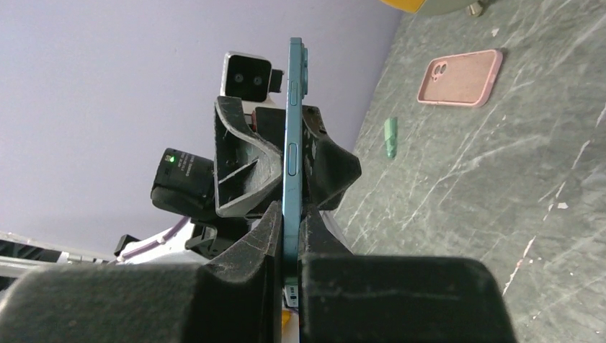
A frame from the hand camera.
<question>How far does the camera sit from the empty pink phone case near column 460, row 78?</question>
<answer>18.0 in</answer>
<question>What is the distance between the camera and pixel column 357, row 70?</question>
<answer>29.3 in</answer>
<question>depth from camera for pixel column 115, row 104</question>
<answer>27.6 in</answer>
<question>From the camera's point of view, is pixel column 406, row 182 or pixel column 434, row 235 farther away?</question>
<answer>Pixel column 406, row 182</answer>
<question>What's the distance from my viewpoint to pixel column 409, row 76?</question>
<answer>23.8 in</answer>
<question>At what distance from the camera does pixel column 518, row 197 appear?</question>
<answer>12.8 in</answer>
